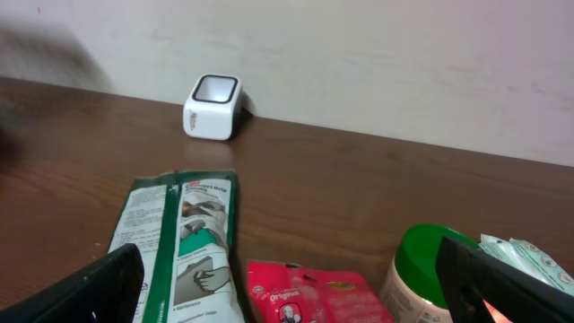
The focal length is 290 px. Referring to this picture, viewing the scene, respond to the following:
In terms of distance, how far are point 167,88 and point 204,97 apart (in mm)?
185

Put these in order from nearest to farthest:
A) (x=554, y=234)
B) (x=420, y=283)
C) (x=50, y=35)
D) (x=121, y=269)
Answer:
(x=121, y=269) < (x=420, y=283) < (x=554, y=234) < (x=50, y=35)

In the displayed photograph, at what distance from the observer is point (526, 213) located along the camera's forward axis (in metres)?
0.413

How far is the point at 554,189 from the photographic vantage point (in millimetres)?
478

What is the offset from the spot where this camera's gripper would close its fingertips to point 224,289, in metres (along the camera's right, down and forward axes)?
(-0.048, 0.069, 0.139)

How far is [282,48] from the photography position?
56.3 centimetres

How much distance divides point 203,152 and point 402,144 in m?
0.383

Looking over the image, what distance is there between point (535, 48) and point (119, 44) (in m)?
0.794

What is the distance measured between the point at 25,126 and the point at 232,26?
417 mm

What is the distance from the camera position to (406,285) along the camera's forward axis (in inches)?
8.65

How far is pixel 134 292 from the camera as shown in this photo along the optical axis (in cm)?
8.7

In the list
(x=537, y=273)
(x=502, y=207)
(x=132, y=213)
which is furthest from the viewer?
(x=502, y=207)

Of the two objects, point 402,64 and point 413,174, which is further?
point 402,64

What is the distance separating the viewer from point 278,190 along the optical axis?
412mm

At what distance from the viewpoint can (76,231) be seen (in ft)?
1.042

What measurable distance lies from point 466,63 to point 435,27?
3.40 inches

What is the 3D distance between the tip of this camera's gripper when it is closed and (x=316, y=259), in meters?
0.231

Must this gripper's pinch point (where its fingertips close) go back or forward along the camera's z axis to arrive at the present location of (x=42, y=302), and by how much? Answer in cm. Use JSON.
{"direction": "back", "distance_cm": 3.3}

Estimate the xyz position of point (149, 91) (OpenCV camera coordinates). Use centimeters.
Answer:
(-31.2, -15.8, 67.0)

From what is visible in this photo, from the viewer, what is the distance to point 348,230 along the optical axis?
0.355m

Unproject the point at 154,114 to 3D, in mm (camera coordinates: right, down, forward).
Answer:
(-271, -96, 606)

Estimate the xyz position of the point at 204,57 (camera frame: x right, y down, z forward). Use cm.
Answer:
(-16.5, -21.3, 60.4)

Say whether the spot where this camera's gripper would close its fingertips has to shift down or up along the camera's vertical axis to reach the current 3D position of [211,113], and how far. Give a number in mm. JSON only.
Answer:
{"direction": "up", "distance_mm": 115}

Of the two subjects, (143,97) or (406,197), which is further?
(143,97)

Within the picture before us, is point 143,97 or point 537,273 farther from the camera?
point 143,97

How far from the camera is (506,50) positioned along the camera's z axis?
19.19 inches

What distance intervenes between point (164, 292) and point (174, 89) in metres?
0.515
